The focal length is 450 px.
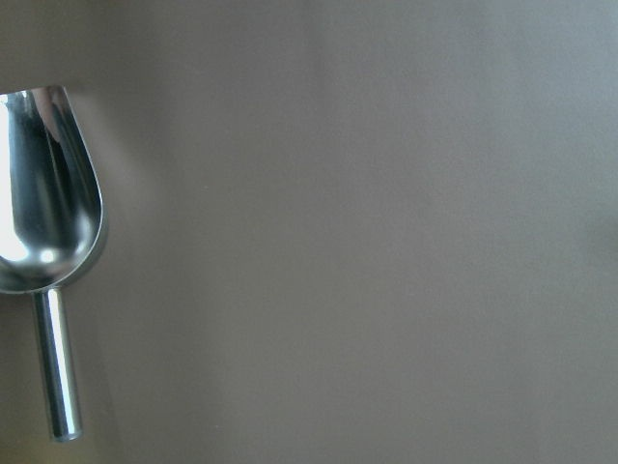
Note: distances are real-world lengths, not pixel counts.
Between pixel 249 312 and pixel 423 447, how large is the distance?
16.8cm

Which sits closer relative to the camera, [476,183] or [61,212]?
[61,212]

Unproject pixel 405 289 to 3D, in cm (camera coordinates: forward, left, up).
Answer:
(33.7, -7.2, -4.4)

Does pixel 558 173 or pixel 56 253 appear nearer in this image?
pixel 56 253

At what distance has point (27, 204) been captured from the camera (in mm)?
307

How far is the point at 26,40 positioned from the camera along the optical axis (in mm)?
322

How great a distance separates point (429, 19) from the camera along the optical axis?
331mm

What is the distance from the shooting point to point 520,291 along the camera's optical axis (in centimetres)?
34.0

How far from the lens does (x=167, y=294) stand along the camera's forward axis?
1.086ft

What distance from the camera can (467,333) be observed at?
0.34 meters

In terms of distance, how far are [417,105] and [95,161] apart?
24.1 cm

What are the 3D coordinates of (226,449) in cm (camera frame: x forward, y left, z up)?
(33.6, 6.3, -16.4)

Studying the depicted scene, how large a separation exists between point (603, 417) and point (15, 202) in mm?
462

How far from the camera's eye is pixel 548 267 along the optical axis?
1.115 ft

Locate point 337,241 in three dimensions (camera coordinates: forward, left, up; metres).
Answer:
(0.334, -0.020, -0.008)

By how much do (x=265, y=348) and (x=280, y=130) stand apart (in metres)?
0.16

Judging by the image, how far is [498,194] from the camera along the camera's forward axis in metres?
0.34

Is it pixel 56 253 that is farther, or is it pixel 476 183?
pixel 476 183

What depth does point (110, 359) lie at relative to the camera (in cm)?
33.1

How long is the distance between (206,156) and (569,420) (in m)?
0.34

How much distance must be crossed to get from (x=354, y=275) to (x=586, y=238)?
17.9 cm
